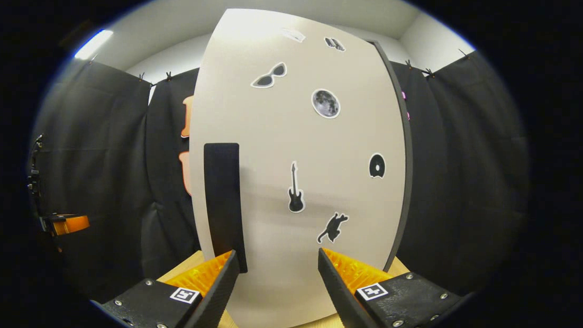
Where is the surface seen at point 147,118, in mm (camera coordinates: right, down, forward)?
(-804, -321, 671)

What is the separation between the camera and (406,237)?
0.608 m

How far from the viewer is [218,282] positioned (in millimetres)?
77

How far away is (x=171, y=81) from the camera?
28.18 inches

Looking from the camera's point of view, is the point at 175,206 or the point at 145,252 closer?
the point at 145,252

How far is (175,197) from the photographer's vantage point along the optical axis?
698 mm

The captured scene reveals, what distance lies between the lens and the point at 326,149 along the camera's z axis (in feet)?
0.609

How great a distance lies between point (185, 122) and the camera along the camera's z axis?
0.687 metres

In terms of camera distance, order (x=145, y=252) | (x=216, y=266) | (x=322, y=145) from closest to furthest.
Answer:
(x=216, y=266) < (x=322, y=145) < (x=145, y=252)

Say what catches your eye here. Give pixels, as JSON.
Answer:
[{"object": "black handle", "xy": [224, 203]}]

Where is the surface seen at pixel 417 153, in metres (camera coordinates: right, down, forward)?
(0.564, -0.064, 0.606)

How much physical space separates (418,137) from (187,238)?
125.9 cm

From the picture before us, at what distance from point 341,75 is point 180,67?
111.3 cm

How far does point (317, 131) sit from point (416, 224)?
78.4 centimetres

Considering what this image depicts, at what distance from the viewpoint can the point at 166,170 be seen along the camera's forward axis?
68.8cm

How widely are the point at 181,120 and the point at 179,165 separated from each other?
0.880ft

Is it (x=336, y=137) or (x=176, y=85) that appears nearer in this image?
(x=336, y=137)

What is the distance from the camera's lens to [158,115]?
2.289 feet
